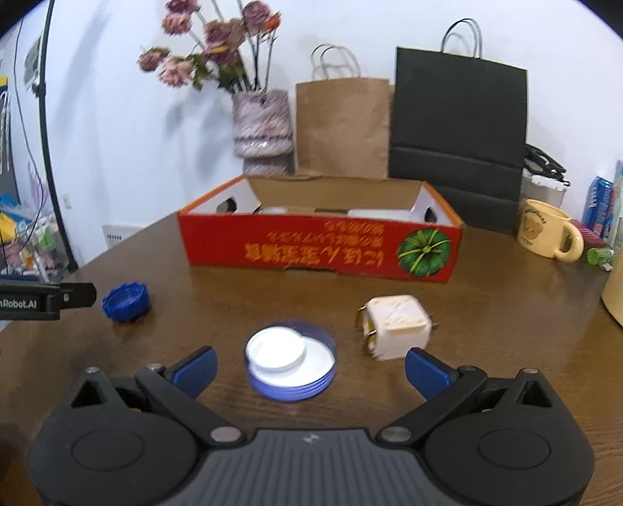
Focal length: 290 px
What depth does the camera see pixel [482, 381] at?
That's 7.5 cm.
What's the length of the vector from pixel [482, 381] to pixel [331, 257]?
approx 24.8 cm
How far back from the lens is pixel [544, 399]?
About 6.2 cm from the camera.
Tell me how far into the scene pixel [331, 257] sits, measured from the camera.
Maybe 31.5 cm.
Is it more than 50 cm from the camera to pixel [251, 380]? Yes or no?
No.
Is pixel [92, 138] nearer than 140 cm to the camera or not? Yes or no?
Yes.
